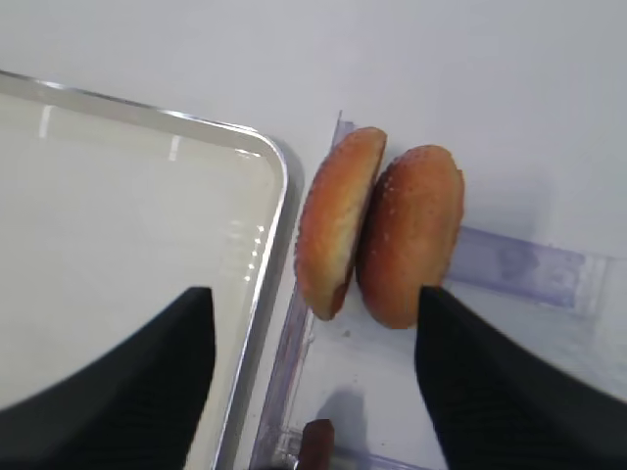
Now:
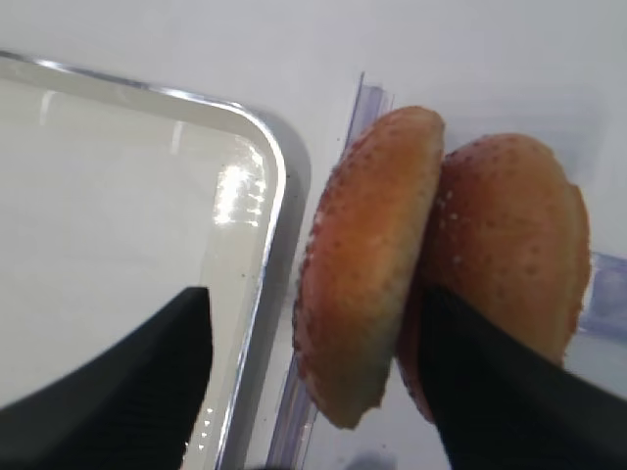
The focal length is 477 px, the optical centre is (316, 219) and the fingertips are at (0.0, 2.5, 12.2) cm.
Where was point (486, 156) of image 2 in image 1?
[412, 155]
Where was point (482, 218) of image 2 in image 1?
[405, 187]
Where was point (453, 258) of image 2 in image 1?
[390, 210]
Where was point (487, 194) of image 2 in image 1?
[410, 174]
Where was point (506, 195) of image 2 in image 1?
[419, 174]
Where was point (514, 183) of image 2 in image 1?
[424, 168]
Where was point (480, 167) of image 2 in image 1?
[407, 161]
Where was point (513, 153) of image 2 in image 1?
[427, 152]
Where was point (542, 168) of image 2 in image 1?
[441, 160]
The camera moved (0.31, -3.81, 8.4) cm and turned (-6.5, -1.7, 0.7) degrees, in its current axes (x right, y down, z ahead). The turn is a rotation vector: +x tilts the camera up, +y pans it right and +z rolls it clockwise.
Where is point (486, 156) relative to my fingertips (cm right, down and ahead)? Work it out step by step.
Match in image 1: (412, 155)
Lens distortion: small
With the camera's turn undone = (412, 155) rotated by (6.5, 1.7, -0.7) degrees = (428, 97)
Shift in y = 97 - 156 = -59 px
Pixels from centre = 97 - 219 = -122 px
Depth = (focal length * move down - pixels from centre * move ahead) / shift = (477 * (-3.81) - (-122) * 8.4) / (-59) = (-1817.37 - (-1024.8)) / (-59) = -792.57 / (-59) = 13.4 cm
Right of the camera = (x - centre x) * depth / focal length = (486 - 316) * 13.4 / 477 = 4.8 cm
Down from the camera = (y - centre y) * depth / focal length = (156 - 219) * 13.4 / 477 = -1.8 cm
From the fingertips = (right, down, depth) - fingertips = (4.8, -1.8, 13.4) - (0.0, 2.5, 12.2) = (4.8, -4.3, 1.2) cm
Would closing now pinch that exact spot? no
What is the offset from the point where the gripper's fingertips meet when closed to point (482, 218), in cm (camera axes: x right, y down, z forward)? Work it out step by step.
Match in image 1: (405, 187)
Lens distortion: small
With the camera's turn undone = (405, 187) rotated by (6.5, 1.7, -0.7) degrees = (420, 130)
Shift in y = 130 - 218 = -88 px
Pixels from centre = 130 - 219 = -89 px
Depth = (focal length * move down - pixels from centre * move ahead) / shift = (477 * (-3.81) - (-89) * 8.4) / (-88) = (-1817.37 - (-747.6)) / (-88) = -1069.77 / (-88) = 12.2 cm
Right of the camera = (x - centre x) * depth / focal length = (482 - 316) * 12.2 / 477 = 4.2 cm
Down from the camera = (y - centre y) * depth / focal length = (218 - 219) * 12.2 / 477 = 0.0 cm
From the fingertips = (right, down, depth) - fingertips = (4.2, 0.0, 12.2) - (0.0, 2.5, 12.2) = (4.2, -2.5, 0.0) cm
Would closing now pinch that exact spot? no
